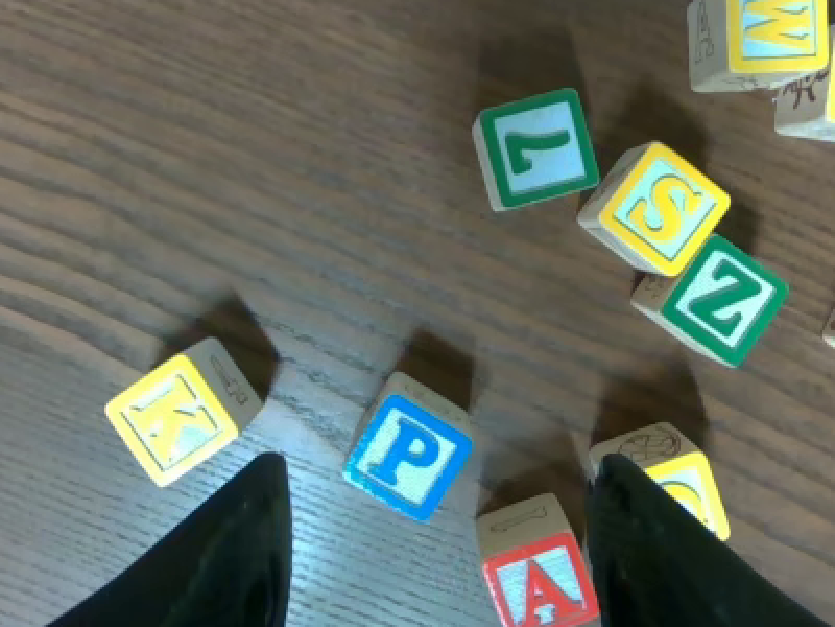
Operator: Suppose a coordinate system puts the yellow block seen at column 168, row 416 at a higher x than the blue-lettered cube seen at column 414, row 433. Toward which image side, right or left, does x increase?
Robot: left
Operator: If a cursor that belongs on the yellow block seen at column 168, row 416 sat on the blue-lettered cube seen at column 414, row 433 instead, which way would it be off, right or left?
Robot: right
